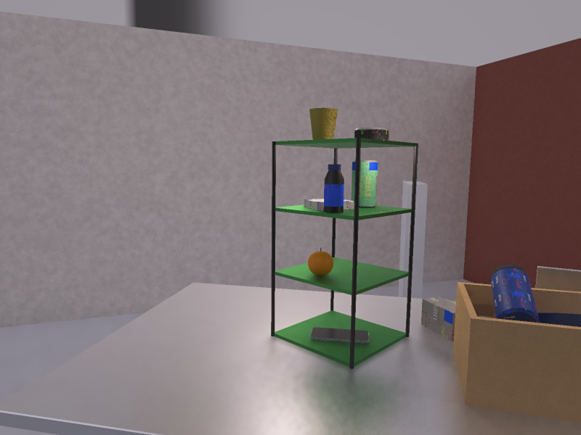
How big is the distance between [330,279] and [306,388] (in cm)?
26.5

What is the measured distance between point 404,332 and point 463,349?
27.7 centimetres

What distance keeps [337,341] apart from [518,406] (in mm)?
415

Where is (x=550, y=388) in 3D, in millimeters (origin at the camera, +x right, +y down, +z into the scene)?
(464, 307, 762)

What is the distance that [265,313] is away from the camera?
1290mm

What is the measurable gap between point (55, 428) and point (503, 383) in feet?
2.648

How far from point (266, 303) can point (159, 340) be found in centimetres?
39.4

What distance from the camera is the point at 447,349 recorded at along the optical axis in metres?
1.053

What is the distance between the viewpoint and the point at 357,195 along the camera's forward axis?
0.897 m

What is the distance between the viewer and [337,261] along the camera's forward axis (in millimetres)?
1224

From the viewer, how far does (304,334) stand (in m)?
1.111

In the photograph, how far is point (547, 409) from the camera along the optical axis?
76.7 cm

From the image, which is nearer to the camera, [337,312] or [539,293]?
[539,293]

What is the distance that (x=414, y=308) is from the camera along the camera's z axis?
1.351m

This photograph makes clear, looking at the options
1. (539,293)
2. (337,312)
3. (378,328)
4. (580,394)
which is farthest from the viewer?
(337,312)

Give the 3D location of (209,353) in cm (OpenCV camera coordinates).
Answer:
(-19.2, 32.4, 101.4)

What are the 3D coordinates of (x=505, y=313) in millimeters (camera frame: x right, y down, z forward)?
(418, 187, 830)

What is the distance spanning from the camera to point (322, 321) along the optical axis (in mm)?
1206

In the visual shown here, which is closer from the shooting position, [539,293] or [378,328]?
[539,293]

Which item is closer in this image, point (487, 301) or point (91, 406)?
point (91, 406)

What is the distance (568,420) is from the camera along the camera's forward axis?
760mm

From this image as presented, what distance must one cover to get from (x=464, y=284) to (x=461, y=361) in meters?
0.200

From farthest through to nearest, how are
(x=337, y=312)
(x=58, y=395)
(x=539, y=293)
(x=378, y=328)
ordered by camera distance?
(x=337, y=312), (x=378, y=328), (x=539, y=293), (x=58, y=395)
